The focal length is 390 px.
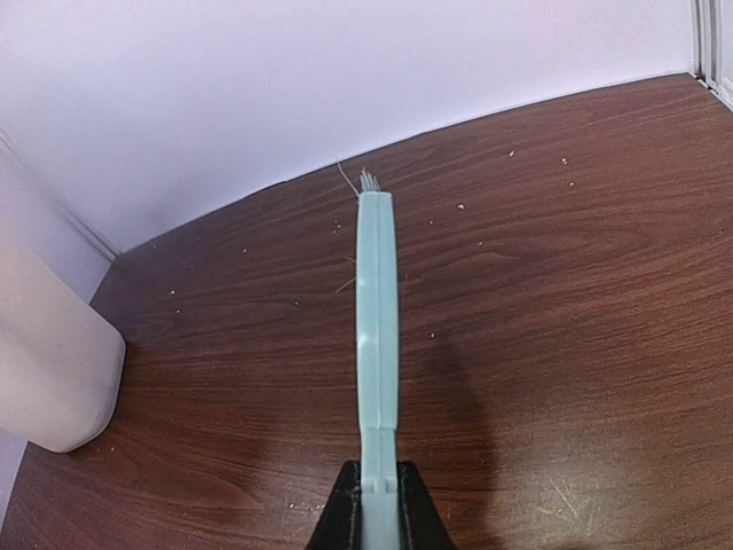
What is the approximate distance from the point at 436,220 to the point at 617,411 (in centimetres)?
23.2

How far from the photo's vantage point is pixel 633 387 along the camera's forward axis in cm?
19.0

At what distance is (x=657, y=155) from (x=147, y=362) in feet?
2.026

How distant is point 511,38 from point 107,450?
69.5cm

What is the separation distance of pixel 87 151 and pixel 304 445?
687 mm

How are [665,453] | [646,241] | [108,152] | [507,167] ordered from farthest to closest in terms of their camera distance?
[108,152] > [507,167] > [646,241] > [665,453]

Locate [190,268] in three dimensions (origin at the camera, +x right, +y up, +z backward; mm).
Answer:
(-267, 6, -531)

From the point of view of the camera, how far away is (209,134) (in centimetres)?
54.0

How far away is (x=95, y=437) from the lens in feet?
1.263

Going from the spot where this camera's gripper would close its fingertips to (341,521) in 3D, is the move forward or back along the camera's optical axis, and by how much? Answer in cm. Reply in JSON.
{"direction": "back", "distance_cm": 2.6}

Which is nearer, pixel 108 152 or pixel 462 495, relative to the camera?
pixel 462 495

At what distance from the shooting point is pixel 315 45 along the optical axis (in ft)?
1.393

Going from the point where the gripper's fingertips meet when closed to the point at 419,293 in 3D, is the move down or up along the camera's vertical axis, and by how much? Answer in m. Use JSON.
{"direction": "up", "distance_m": 0.037}

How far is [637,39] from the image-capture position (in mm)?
341

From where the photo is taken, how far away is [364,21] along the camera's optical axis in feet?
1.296

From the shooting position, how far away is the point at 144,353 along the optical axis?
0.449m

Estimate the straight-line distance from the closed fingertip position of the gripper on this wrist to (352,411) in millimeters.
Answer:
185

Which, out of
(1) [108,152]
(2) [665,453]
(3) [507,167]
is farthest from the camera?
(1) [108,152]

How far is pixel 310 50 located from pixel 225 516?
507 mm

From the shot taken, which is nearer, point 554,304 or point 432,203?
point 554,304

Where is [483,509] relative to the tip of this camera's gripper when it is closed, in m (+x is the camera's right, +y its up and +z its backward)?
(0.063, -0.081, -0.096)

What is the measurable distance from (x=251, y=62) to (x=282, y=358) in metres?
0.381

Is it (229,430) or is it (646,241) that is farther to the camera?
(229,430)

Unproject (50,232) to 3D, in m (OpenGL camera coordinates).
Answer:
(-0.730, 0.092, -0.670)

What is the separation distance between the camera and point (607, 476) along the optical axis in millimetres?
167

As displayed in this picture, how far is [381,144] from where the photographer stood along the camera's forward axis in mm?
516

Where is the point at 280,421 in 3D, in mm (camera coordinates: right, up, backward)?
(-74, -119, -292)
